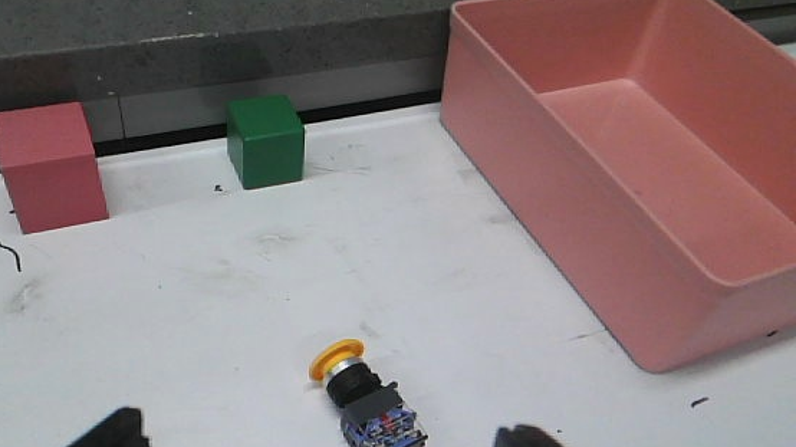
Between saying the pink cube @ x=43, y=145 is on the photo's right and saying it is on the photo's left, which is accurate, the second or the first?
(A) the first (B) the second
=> B
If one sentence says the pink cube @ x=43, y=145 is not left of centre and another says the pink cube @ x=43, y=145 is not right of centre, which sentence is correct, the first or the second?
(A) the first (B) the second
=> B
